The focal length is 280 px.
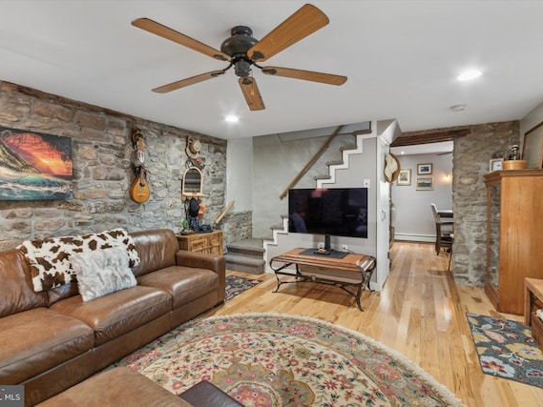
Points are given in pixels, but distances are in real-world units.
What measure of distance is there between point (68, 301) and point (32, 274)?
34 cm

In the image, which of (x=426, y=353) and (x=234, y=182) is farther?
(x=234, y=182)

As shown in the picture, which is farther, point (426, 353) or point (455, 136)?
point (455, 136)

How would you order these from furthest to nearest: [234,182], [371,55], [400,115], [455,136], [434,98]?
[234,182] → [455,136] → [400,115] → [434,98] → [371,55]

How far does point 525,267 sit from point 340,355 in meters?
2.43

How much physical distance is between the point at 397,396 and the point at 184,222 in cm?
322

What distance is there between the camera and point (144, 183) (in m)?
3.56

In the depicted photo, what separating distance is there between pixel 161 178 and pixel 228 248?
1.80 metres

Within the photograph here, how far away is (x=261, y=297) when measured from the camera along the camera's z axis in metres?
3.51

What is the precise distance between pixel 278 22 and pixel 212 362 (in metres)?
2.42

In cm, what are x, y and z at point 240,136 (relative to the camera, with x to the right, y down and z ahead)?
(-55, -120, 492)

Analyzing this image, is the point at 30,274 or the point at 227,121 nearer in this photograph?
the point at 30,274

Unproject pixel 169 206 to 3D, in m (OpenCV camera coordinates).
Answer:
(-1.52, 0.04, 4.03)

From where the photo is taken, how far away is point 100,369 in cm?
200

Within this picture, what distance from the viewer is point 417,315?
304 centimetres

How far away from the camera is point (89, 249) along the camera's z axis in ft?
8.34

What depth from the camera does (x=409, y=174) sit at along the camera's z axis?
7738mm

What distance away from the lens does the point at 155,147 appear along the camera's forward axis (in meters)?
3.80

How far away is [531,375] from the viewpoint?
2060mm

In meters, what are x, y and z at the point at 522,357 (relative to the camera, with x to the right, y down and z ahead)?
(2.01, 1.24, 2.28)

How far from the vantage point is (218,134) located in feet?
15.4

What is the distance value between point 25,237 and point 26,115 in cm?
115

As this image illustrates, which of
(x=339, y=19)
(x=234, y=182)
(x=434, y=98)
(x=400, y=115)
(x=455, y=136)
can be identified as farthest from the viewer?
(x=234, y=182)
